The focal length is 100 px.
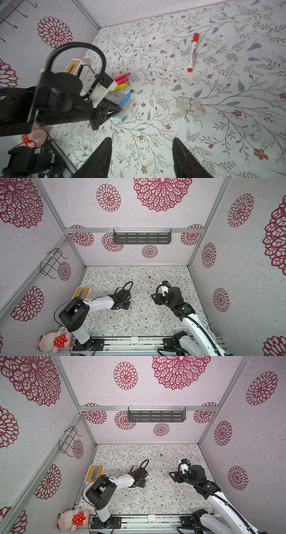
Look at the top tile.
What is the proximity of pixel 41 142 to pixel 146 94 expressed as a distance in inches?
21.73

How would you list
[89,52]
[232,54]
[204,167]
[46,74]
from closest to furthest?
[46,74] < [204,167] < [232,54] < [89,52]

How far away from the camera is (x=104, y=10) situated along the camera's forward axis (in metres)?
0.652

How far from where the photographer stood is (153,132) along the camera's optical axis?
29.5 centimetres

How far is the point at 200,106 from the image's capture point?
26.9 cm

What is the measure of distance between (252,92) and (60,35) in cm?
92.6

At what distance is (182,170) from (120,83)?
37.6 centimetres

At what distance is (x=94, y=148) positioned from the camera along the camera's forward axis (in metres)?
0.361

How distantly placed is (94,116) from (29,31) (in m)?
0.623

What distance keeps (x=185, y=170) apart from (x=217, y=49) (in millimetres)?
358

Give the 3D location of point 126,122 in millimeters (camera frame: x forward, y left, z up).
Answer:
(347, 54, -117)

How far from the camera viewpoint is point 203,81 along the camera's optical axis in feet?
0.957

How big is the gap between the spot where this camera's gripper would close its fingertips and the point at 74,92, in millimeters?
175

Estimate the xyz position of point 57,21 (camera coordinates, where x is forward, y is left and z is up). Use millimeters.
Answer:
(605, 517, 368)

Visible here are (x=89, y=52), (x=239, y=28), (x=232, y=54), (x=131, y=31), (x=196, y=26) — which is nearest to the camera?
(x=232, y=54)

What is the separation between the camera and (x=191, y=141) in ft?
0.811

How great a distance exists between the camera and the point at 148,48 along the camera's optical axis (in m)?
0.446

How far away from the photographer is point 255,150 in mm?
198

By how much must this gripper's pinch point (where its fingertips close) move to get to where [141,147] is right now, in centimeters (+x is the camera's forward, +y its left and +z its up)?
(19.9, 0.2, -11.7)

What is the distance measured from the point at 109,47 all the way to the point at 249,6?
60.8cm

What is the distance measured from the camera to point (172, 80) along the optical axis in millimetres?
335

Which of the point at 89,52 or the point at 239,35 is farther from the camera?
the point at 89,52

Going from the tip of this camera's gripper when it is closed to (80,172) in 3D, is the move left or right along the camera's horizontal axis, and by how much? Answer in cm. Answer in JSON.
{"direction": "left", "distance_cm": 3.5}

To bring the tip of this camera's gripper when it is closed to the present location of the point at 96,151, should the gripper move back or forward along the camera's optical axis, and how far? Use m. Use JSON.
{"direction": "back", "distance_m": 0.020}

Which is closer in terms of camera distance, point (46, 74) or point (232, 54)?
point (46, 74)

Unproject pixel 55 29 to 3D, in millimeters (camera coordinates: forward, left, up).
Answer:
(602, 525, 326)
